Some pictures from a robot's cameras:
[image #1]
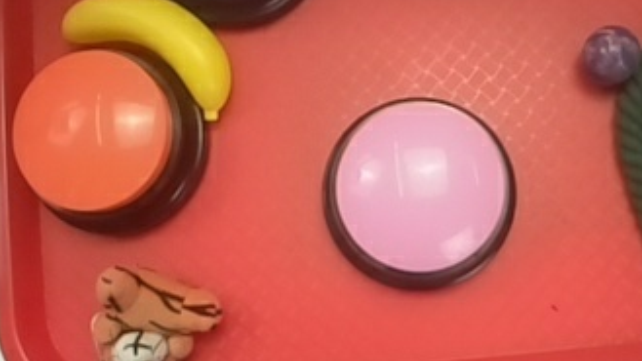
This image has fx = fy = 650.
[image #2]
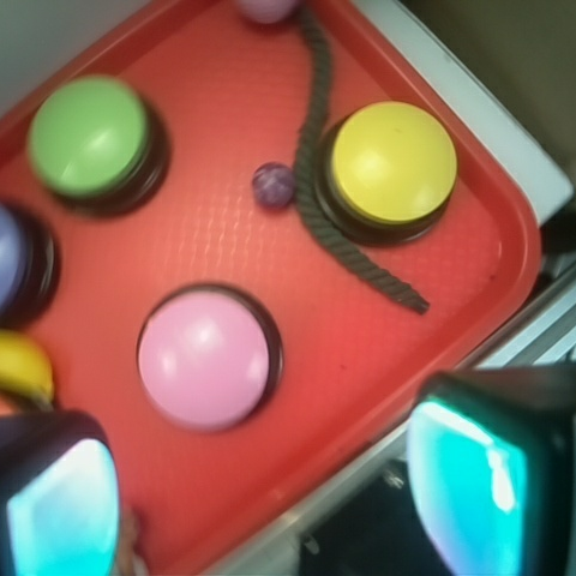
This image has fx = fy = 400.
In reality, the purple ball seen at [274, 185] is 2.5 cm wide.
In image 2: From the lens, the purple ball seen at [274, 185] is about 23.5 cm away.
